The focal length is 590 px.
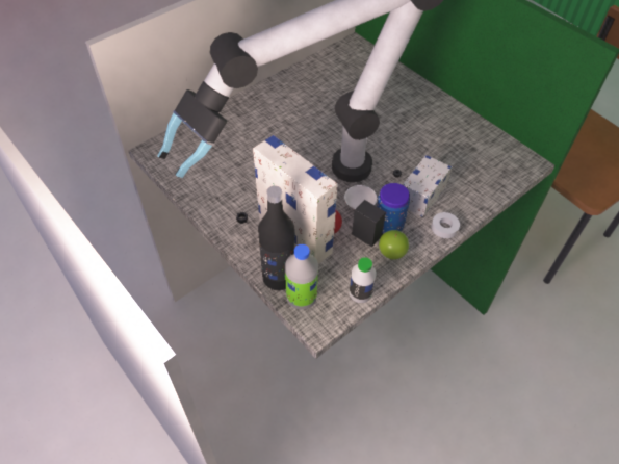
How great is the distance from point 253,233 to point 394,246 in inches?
13.60

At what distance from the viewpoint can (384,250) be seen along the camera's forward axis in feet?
4.49

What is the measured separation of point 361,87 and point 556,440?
1.37 m

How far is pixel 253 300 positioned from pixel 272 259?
1043mm

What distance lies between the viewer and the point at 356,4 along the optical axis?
1.19 m

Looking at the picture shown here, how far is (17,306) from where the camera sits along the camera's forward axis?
87.97 inches

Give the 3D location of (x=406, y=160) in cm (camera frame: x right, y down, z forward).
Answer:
(26.1, -19.2, 159.9)

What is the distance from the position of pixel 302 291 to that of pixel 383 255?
25.5 centimetres

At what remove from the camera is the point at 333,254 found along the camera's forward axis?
1.41 m

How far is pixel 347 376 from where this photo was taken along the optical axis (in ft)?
6.84

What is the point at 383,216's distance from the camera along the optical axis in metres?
1.37

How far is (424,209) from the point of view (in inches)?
57.37

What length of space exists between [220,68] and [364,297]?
1.904 feet

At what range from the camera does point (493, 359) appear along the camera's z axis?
2.13 metres

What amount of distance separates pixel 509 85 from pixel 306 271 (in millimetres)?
797

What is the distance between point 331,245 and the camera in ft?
4.52

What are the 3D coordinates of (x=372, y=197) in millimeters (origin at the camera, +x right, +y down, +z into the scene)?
(161, -88, 1501)

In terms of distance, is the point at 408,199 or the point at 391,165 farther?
the point at 391,165

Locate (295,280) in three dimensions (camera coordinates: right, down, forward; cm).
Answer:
(-2.8, 10.0, 122.7)
